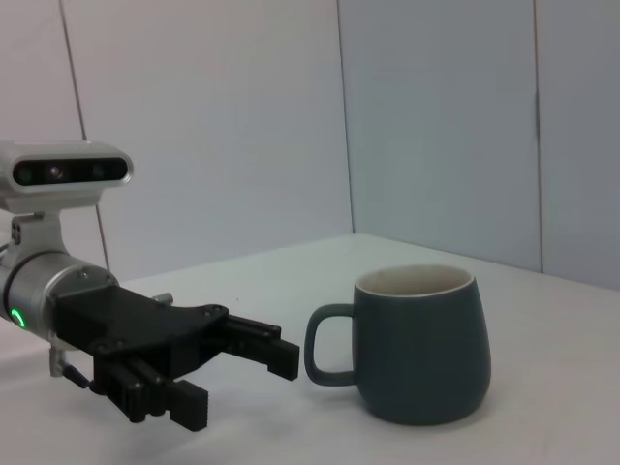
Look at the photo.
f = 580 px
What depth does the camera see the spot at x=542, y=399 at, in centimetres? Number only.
39
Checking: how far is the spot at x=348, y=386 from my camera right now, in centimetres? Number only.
43
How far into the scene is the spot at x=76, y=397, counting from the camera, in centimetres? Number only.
47
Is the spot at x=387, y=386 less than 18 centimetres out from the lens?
No.
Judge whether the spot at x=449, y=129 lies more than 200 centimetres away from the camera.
No.
